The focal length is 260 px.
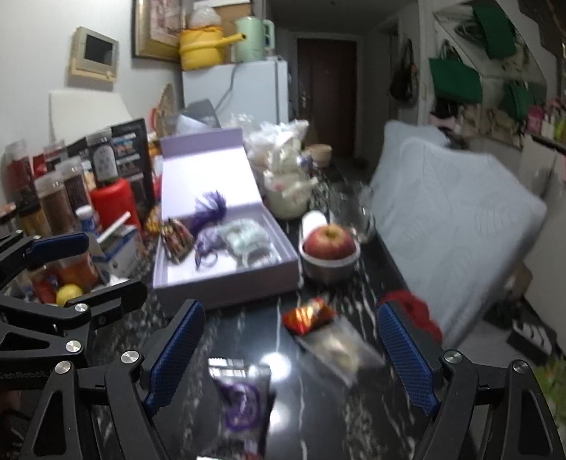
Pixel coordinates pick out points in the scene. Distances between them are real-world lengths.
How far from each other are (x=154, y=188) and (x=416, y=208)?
0.650m

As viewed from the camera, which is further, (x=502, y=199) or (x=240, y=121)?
(x=240, y=121)

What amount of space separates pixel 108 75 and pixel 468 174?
1017mm

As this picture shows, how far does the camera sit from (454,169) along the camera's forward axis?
0.477 metres

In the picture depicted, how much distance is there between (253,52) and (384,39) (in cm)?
256.2

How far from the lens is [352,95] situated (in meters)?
3.491

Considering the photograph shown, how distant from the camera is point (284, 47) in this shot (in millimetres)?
3149

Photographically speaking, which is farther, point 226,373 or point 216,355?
point 216,355

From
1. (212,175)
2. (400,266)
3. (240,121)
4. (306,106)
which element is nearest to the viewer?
(400,266)

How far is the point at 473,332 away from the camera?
1035mm

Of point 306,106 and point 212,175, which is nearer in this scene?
point 212,175

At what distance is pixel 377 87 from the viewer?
2.922m

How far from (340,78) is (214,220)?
12.315 ft

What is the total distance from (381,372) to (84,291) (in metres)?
0.500

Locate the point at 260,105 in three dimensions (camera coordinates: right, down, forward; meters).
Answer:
(-0.109, -0.580, 1.121)

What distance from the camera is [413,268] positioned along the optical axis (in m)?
0.508

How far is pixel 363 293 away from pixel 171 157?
1.856ft

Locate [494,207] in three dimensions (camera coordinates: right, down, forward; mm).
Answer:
(368, -40, 345)

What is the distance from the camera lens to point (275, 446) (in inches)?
7.64

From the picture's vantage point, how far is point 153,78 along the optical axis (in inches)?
35.47

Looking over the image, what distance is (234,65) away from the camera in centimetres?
102.0

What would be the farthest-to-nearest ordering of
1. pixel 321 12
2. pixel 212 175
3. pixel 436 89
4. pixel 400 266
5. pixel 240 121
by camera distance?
1. pixel 321 12
2. pixel 436 89
3. pixel 240 121
4. pixel 212 175
5. pixel 400 266

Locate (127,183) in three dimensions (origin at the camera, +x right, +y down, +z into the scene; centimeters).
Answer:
(-33.1, -9.9, 48.0)
